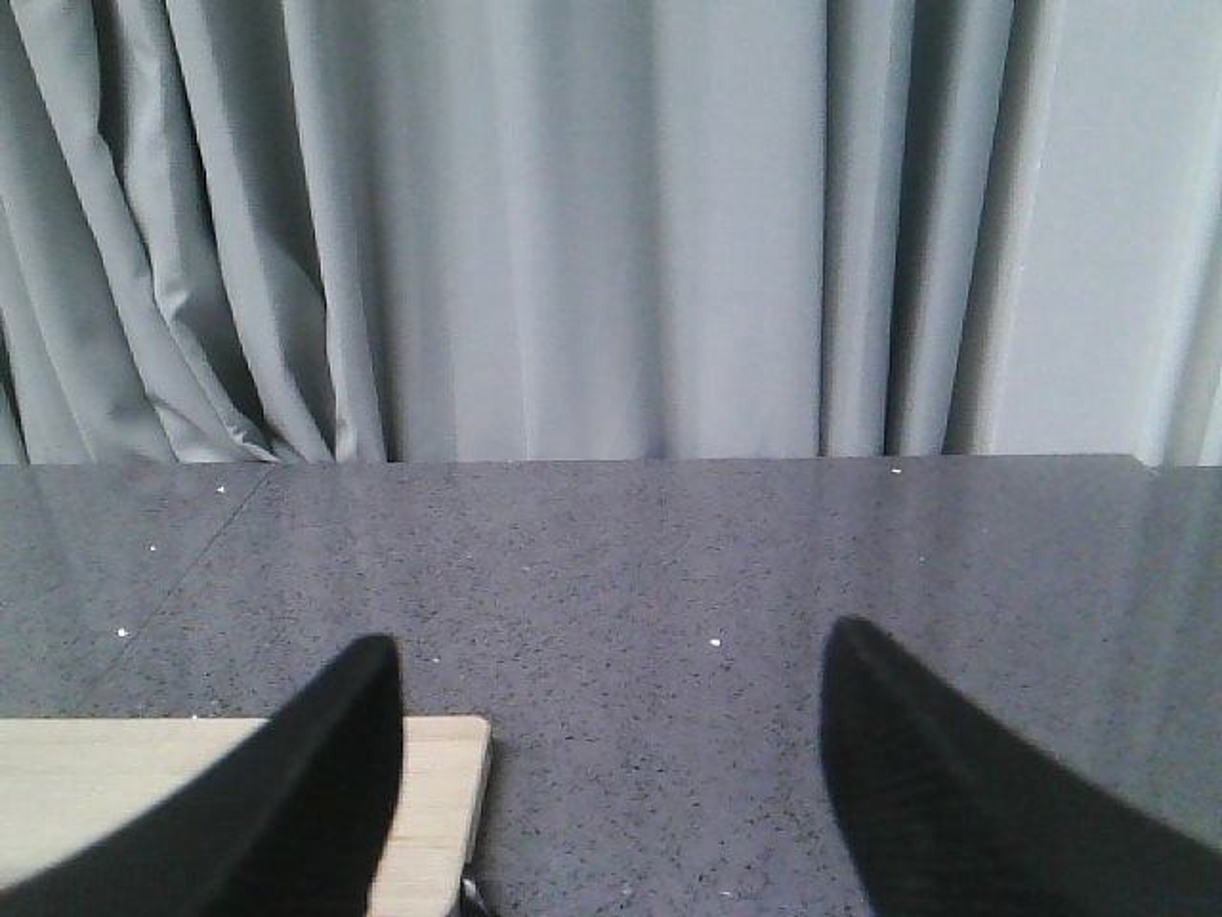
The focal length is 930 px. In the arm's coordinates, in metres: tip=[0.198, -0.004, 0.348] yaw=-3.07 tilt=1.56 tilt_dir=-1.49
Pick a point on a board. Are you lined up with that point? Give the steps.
Board: at (430, 774)
Going straight down, the gripper lands: below the picture
Error right in the picture ≈ -0.091 m
Error up in the picture ≈ 0.227 m
Picture right, in the arm's axes = (cos(yaw), sin(yaw)) = (cos(-3.07), sin(-3.07)) = (-0.997, -0.072)
Picture up, in the arm's axes = (-sin(yaw), cos(yaw)) = (0.072, -0.997)
Move = error right × picture right + error up × picture up = -0.091 × (-0.997, -0.072) + 0.227 × (0.072, -0.997) = (0.107, -0.220) m
Goal = tip + move = (0.198, -0.004) + (0.107, -0.220) = (0.305, -0.224) m
Length of the move = √(0.107² + (-0.220)²) = 0.245 m
Lined up (within 0.02 m)? 0.245 ≥ 0.02, so no
